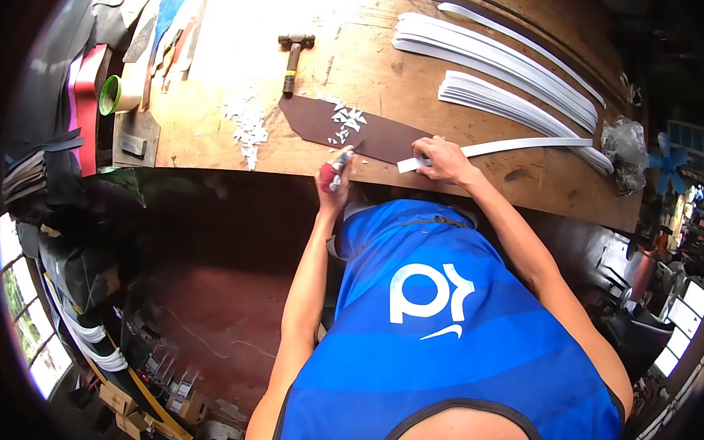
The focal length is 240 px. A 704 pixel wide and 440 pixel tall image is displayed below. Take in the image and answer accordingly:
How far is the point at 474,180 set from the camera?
1.289ft

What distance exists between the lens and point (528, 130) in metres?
0.506

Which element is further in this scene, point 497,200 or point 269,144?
point 269,144

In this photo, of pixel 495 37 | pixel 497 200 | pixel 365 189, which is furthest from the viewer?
pixel 365 189

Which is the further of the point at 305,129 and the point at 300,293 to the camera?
the point at 305,129

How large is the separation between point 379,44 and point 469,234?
0.471 m

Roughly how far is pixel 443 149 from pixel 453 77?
22.1 centimetres

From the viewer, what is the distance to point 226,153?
545mm

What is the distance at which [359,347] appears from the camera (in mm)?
217

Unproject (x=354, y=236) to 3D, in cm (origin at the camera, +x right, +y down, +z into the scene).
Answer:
(0.4, 3.3, 48.8)

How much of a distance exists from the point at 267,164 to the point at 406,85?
14.97 inches

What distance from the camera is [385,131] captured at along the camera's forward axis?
52.1cm

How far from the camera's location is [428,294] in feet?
0.854

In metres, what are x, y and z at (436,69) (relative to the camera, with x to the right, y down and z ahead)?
(0.198, -0.361, 0.471)

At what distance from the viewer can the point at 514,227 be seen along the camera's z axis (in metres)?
0.330

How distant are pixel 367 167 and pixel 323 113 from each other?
0.164 m

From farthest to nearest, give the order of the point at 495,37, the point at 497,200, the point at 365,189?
the point at 365,189 > the point at 495,37 > the point at 497,200

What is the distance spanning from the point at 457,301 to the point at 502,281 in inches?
2.80

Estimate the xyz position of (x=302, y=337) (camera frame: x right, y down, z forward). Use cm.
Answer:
(-8.0, 18.4, 34.5)

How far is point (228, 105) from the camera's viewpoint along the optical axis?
1.653ft

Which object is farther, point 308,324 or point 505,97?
point 505,97

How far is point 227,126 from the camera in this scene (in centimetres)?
52.2

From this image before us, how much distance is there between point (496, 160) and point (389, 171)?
292mm
